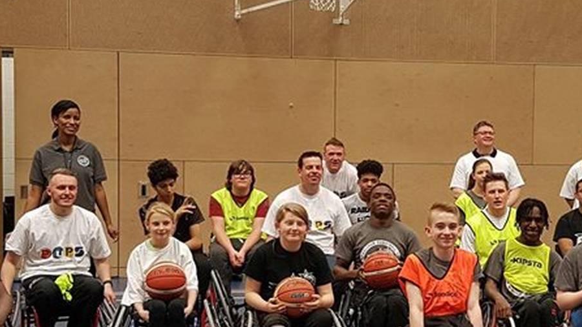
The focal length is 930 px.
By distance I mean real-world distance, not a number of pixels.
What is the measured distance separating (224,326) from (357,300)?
3.04 ft

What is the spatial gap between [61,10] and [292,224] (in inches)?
214

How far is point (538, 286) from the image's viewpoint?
527 centimetres

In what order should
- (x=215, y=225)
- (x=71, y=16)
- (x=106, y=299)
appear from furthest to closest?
1. (x=71, y=16)
2. (x=215, y=225)
3. (x=106, y=299)

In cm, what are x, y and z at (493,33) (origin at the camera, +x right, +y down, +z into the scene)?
(216, -139, 995)

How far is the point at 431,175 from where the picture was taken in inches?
392

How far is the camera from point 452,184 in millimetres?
7924

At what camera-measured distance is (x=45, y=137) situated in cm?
936

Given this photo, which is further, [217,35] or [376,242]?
[217,35]

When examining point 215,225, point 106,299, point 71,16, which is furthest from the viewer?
point 71,16

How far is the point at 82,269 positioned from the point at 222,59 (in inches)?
180

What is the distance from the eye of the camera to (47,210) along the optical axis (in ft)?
17.5

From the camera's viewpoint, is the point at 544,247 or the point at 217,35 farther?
the point at 217,35

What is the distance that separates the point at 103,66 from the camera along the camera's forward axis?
9.36 m

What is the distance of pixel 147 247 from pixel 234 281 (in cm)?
478

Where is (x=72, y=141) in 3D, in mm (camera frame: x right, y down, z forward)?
(-1495, -148, 6366)

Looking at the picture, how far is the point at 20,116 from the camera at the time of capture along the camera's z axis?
9320mm

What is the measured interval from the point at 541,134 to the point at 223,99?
3461mm

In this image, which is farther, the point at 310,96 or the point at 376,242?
the point at 310,96

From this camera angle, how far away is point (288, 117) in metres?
9.71

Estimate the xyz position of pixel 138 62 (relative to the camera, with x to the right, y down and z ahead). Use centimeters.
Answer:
(-154, -102, 942)

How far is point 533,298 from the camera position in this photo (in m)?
5.07

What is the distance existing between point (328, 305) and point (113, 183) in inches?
208
